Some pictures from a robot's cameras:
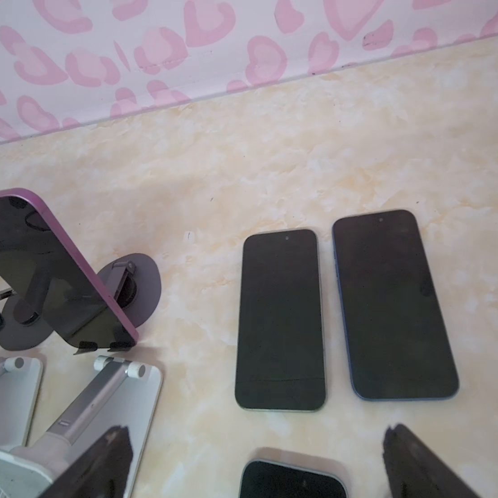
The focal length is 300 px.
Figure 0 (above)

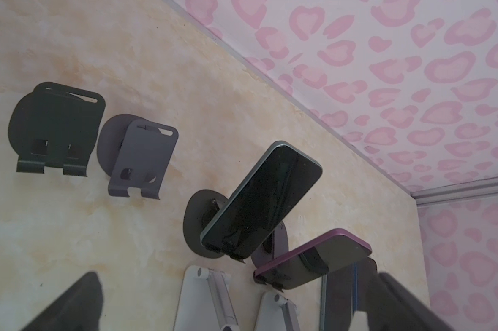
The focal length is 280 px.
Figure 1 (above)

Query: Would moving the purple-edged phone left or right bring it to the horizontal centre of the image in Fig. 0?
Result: right
